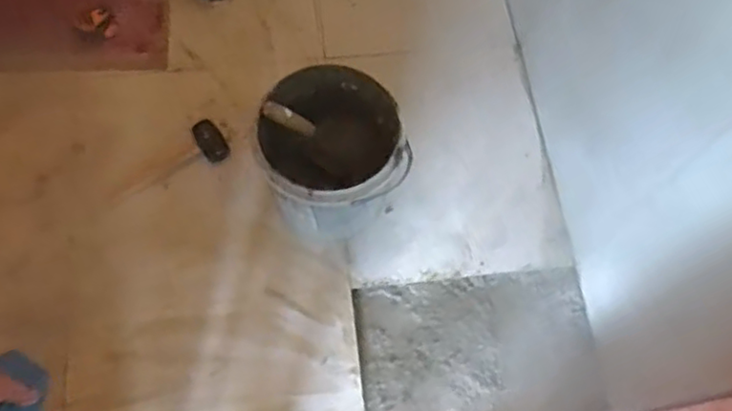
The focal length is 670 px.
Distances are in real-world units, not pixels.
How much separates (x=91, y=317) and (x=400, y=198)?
28.17 inches

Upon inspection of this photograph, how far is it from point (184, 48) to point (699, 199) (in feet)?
3.951

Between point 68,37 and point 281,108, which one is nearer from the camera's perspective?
point 281,108

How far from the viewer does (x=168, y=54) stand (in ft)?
5.315

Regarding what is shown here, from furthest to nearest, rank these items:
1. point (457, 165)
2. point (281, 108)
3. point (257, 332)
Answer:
point (457, 165), point (257, 332), point (281, 108)

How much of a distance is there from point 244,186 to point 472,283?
0.564m

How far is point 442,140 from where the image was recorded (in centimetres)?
159.6

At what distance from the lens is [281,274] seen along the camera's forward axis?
1458 mm

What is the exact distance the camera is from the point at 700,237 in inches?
51.89

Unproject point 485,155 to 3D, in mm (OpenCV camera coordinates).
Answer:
(286, -120, 1589)

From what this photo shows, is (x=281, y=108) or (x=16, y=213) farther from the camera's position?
(x=16, y=213)

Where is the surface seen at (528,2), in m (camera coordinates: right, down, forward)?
(0.402, -0.501, 1.642)

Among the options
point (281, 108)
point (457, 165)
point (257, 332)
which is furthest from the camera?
point (457, 165)

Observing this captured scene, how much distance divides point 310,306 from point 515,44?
83.4 centimetres

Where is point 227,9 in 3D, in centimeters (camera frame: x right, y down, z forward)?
(-36.0, -51.2, 173.4)

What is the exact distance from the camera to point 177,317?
1416mm

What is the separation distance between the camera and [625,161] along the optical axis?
1.434 meters

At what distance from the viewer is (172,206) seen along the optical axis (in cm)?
149.6

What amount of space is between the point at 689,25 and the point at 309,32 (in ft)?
2.810

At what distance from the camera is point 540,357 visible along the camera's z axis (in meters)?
1.540

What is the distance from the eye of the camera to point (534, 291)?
152.9 cm

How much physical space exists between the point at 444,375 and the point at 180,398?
55.5 centimetres

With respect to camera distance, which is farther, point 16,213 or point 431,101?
point 431,101
